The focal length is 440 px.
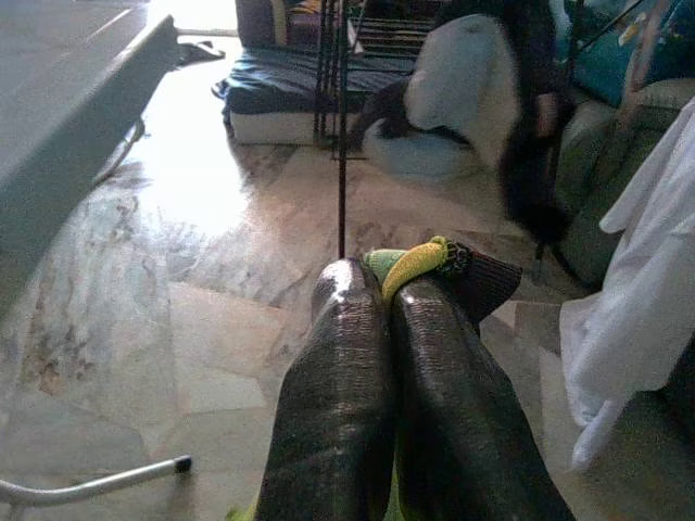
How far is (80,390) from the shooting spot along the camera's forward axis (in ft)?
2.87

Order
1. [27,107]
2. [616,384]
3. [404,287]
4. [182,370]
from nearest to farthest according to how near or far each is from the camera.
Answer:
[404,287] < [27,107] < [616,384] < [182,370]

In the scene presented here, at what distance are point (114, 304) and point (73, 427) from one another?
12.11 inches

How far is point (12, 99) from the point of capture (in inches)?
8.81

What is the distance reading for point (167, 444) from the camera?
809mm

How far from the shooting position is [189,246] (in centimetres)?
122.8

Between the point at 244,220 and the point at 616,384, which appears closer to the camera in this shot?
the point at 616,384

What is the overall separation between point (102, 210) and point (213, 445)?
0.86m

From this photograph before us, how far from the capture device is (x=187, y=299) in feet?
3.54

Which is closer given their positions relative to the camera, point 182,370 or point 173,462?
point 173,462

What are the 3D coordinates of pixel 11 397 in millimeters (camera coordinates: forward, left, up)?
(855, 665, -275)

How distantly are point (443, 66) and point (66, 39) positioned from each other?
1.030ft

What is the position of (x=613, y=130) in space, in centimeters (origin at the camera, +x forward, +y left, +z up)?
(102.1, -60.4, 29.3)

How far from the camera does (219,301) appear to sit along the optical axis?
108.0 centimetres

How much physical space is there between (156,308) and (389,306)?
108.1cm

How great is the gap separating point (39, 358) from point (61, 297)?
6.95 inches

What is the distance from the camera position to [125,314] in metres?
1.03

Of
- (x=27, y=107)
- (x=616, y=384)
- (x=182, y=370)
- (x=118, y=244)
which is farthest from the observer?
(x=118, y=244)

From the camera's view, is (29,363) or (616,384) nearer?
(616,384)

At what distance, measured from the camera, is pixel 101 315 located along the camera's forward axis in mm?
1017

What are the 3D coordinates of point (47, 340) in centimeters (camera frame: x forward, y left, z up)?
(95.5, 66.5, -18.2)

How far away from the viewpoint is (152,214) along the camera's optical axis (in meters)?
1.33

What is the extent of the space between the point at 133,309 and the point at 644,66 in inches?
50.65
